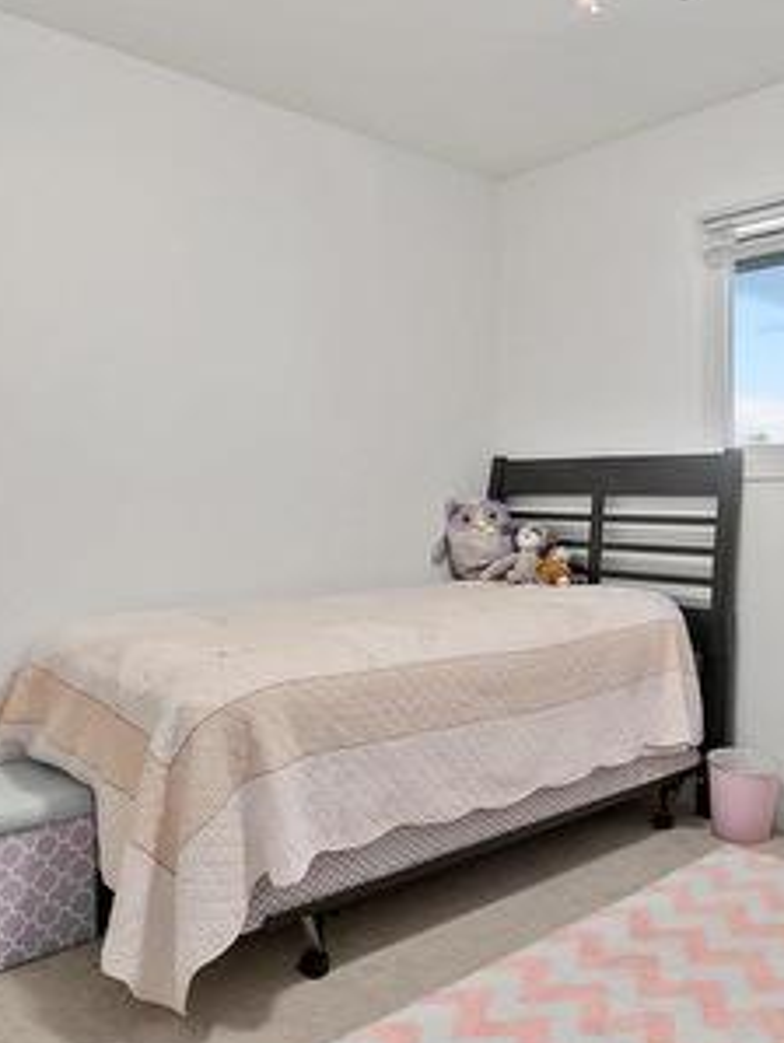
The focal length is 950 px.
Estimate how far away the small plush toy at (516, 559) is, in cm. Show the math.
Edges: (543, 527), (500, 582)
Real span ≈ 27.2 cm
Span in the image = √((543 − 500)² + (582 − 527)²) = 70 px
Distance from the camera = focal length × real span ÷ span in the image = 950 × 27.2 ÷ 70 = 369.1 cm
